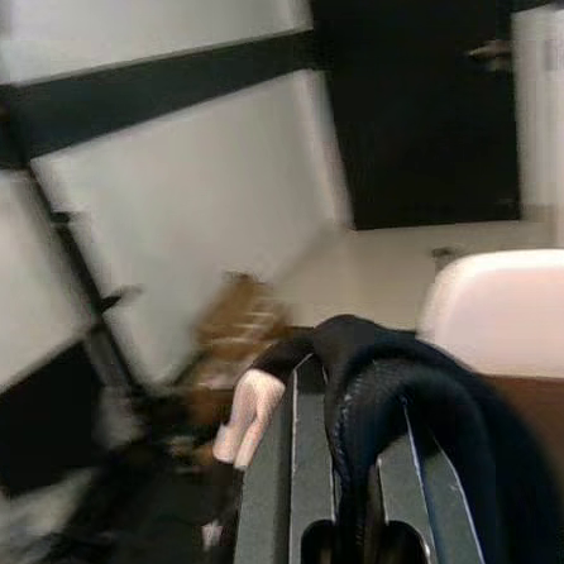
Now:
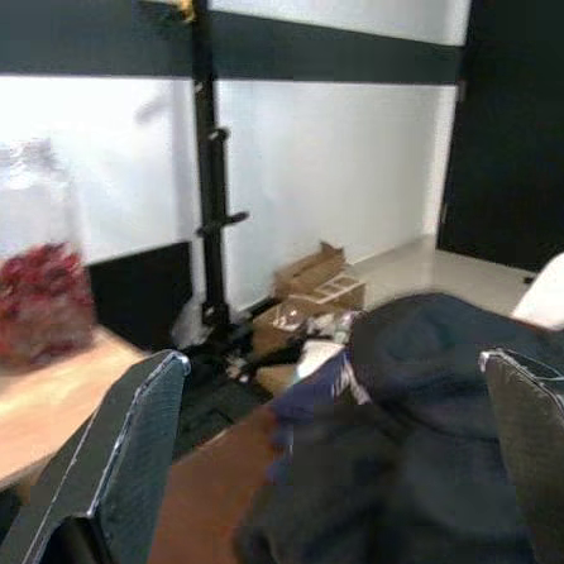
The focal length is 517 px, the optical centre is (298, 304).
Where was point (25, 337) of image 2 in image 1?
out of view
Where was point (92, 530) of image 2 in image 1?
on the gripper
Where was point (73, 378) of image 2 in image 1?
out of view
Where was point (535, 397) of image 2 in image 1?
on the gripper
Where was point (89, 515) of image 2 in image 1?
on the gripper
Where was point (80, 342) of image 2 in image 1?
out of view
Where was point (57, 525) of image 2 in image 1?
on the gripper
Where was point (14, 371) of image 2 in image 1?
out of view
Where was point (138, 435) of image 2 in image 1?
on the gripper
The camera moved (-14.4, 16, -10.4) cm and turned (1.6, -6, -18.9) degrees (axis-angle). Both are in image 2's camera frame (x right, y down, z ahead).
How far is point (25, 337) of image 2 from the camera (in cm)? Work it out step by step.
In image 1: out of view, so can't triangulate
Depth ~ 62.7 cm
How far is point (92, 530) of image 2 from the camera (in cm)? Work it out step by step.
In image 1: it moves with the camera, so can't triangulate
Depth ~ 6.6 cm
